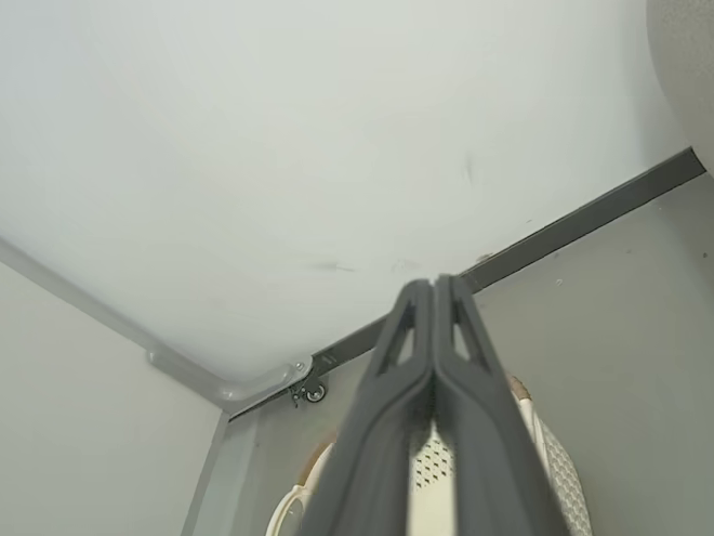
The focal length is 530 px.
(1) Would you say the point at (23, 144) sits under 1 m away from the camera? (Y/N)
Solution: Y.
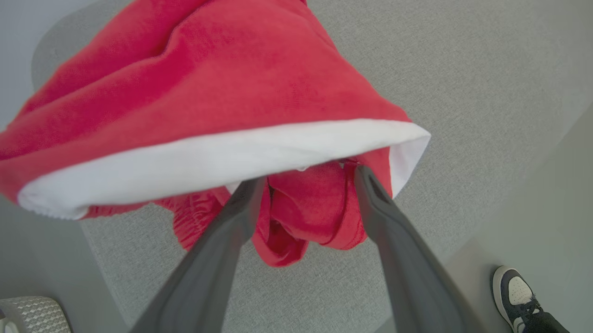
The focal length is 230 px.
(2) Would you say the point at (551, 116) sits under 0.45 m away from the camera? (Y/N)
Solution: Y.
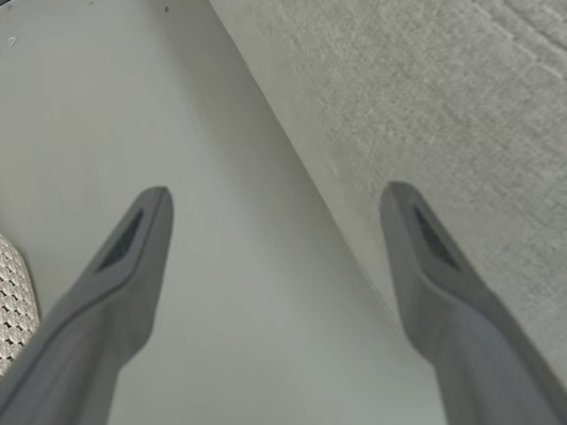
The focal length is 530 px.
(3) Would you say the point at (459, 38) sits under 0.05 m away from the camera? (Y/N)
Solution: N.
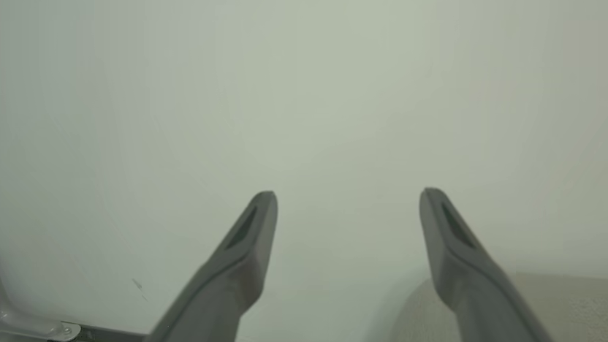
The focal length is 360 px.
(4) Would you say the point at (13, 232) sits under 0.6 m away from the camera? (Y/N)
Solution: N.
